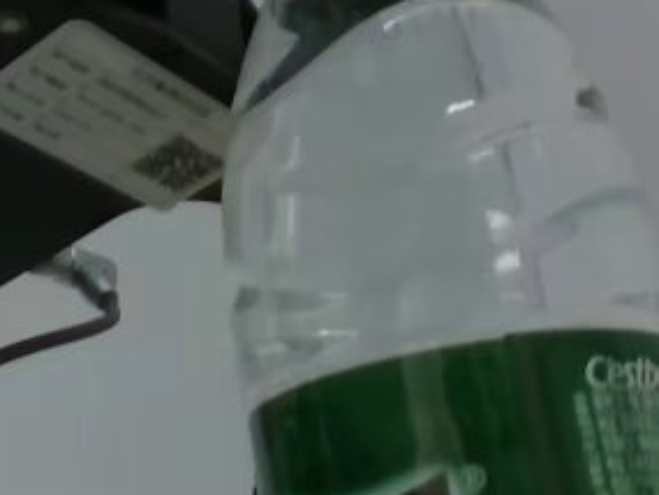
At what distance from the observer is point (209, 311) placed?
2.912 ft

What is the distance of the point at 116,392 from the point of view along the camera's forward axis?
33.54 inches

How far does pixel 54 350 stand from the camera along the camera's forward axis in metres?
0.833

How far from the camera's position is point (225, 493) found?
88.9 cm

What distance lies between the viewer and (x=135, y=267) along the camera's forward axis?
2.819 feet

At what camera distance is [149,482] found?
33.94 inches
